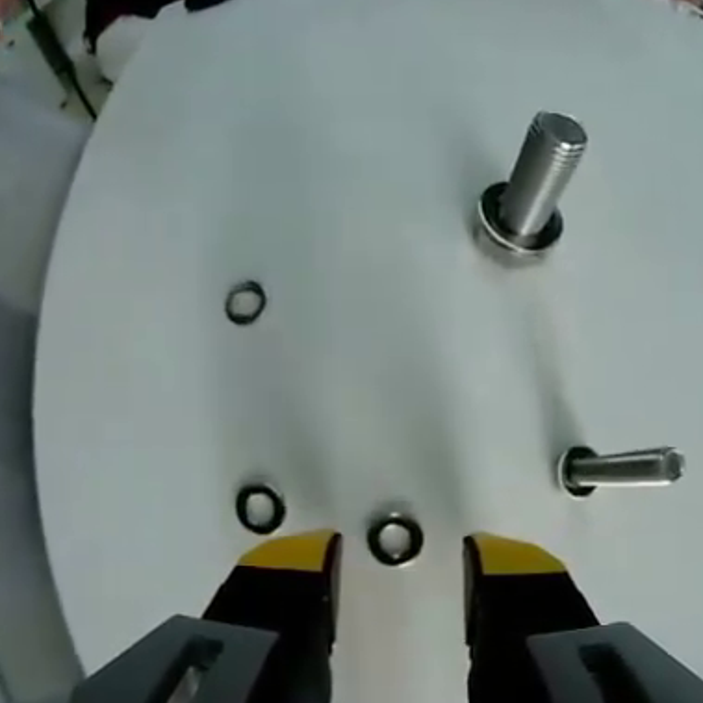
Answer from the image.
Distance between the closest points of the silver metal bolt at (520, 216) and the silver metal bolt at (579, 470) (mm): 71
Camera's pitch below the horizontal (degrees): 71
